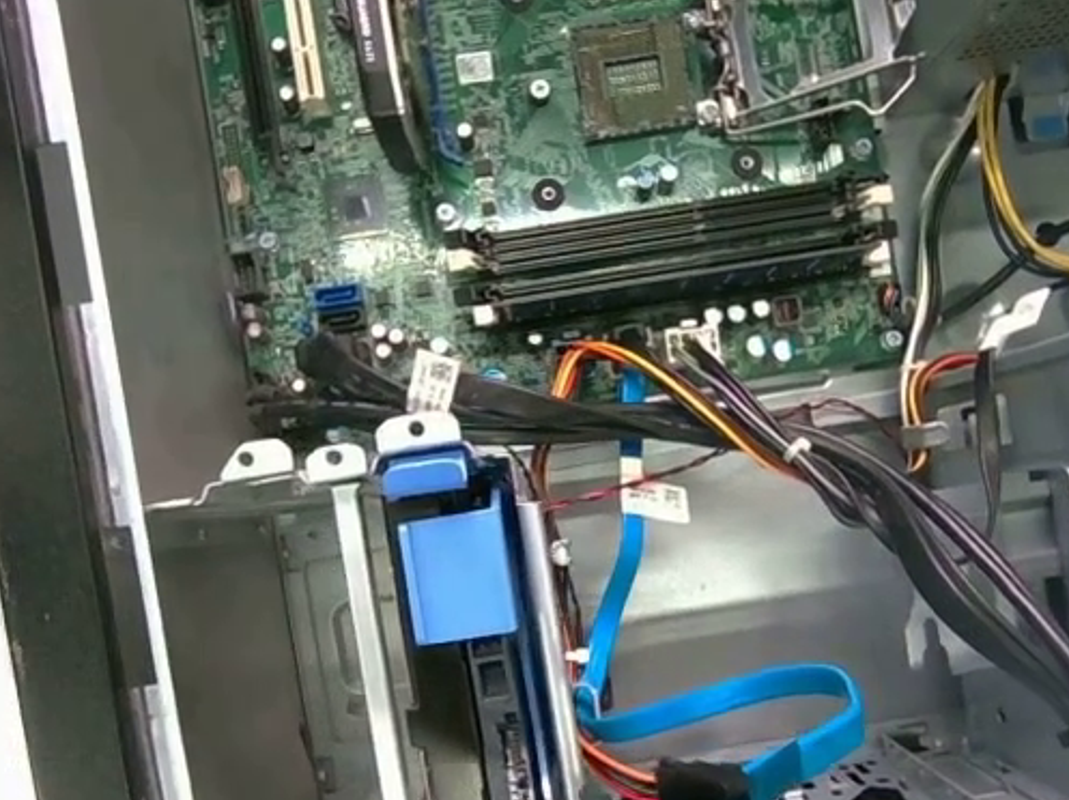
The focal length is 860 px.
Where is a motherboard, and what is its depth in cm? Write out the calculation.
Pixel: (485, 177)
Opposite edges: (222, 188), (887, 188)
Apparent span = 887 - 222 = 665 px
Actual span ~ 24.1 cm
Distance from the camera = focal length * actual span / apparent span = 860 * 24.1 / 665 = 31.2 cm
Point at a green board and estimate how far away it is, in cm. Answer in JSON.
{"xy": [504, 59], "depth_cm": 31.7}
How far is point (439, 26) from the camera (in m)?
0.317
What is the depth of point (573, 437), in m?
0.268
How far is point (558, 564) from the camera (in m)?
0.259
